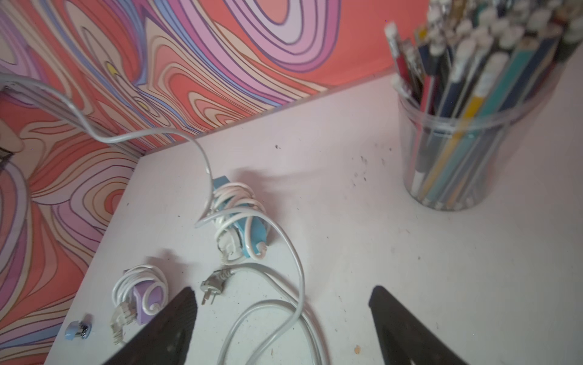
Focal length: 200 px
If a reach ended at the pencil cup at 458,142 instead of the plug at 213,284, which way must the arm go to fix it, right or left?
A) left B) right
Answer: A) left
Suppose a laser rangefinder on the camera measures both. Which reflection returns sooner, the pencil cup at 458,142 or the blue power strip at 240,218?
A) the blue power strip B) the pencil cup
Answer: B) the pencil cup
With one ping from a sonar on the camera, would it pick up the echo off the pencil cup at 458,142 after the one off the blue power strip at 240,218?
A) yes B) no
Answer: B) no
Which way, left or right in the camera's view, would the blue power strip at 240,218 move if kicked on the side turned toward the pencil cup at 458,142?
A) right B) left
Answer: B) left
